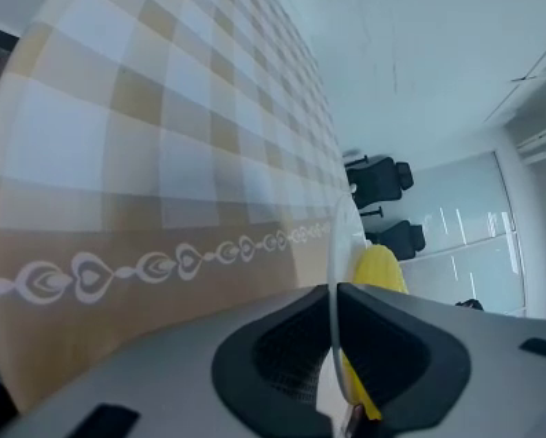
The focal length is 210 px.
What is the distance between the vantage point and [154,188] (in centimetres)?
10.8

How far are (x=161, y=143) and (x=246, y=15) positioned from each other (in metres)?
0.25

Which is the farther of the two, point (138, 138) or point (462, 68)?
point (462, 68)

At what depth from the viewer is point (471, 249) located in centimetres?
180.5

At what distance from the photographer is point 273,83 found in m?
0.25

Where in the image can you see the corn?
(380,270)

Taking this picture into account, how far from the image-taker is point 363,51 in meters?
0.63

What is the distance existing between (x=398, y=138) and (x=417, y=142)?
376 mm

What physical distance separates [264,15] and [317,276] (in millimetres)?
423

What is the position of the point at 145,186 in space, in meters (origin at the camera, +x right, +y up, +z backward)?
(-0.066, 0.015, -0.104)

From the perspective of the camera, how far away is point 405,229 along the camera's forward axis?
2.08 metres

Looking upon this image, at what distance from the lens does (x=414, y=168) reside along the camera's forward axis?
82.37 inches

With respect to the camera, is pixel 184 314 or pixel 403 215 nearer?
pixel 184 314

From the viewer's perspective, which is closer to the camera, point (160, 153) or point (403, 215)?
point (160, 153)

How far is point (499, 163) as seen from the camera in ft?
4.92

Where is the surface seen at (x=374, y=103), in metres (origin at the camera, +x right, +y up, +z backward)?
(0.604, 0.711, -1.046)

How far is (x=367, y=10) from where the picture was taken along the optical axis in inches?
17.07

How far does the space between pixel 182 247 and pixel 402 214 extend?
2.66 m
